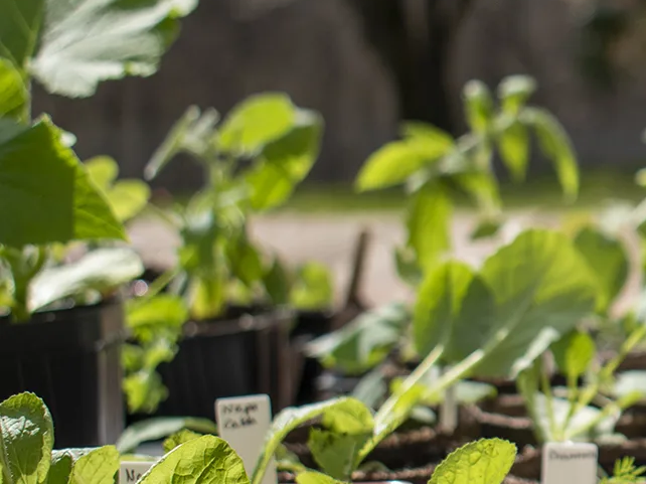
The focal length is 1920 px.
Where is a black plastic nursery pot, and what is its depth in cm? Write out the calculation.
Position in the image: (230, 362)
Endpoints: (159, 405), (289, 339)
Apparent size = √((289 − 159)² + (405 − 339)²) = 146 px
Physical size ≈ 6.5 cm
Depth = focal length × physical size ÷ apparent size = 1920 × 6.5 ÷ 146 = 85.5 cm
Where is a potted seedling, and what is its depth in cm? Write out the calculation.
Position in the image: (227, 255)
Endpoints: (203, 414), (256, 96)
Apparent size = √((256 − 203)² + (414 − 96)²) = 322 px
Physical size ≈ 14.5 cm
Depth = focal length × physical size ÷ apparent size = 1920 × 14.5 ÷ 322 = 86.5 cm
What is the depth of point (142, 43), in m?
0.585
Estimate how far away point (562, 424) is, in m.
0.649
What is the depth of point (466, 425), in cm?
69.0
